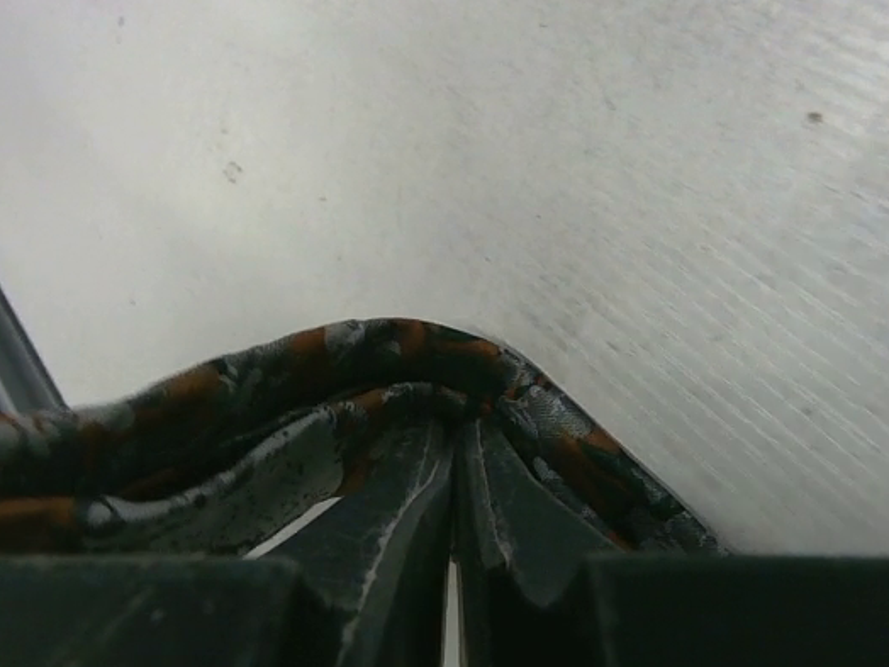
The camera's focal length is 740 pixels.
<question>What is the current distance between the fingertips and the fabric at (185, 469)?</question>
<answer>0.057 meters</answer>
